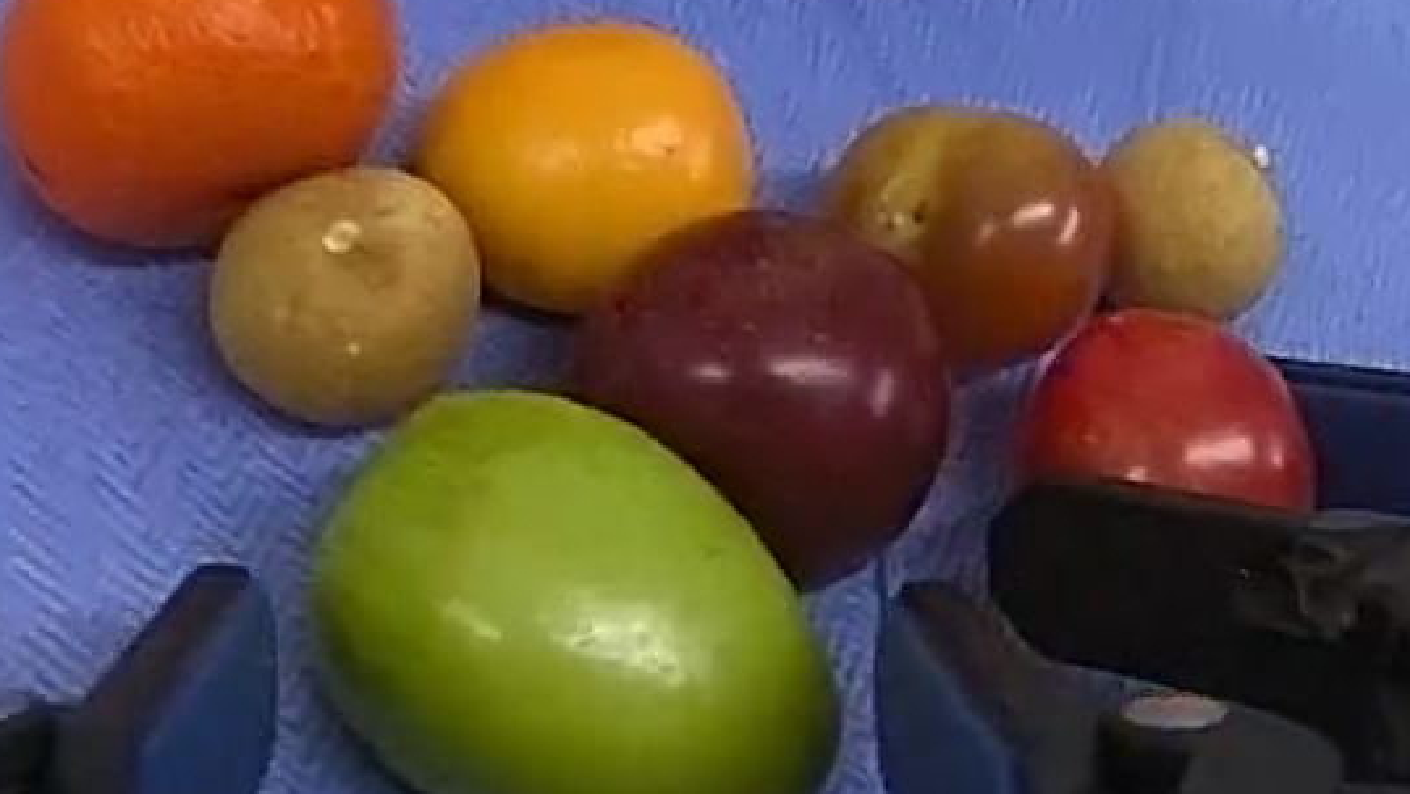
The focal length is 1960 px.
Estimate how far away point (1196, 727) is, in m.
0.098
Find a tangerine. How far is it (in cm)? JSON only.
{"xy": [205, 40], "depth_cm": 18.1}
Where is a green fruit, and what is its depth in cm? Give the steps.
Position in the image: (554, 632)
Endpoints: (337, 506), (824, 772)
Apparent size = √((824 − 337)² + (772 − 506)²) = 555 px
Actual size ≈ 4.4 cm
Distance from the camera = focal length × actual size ÷ apparent size = 1960 × 4.4 ÷ 555 = 15.5 cm
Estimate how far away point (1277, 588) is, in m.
0.153
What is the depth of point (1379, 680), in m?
0.141
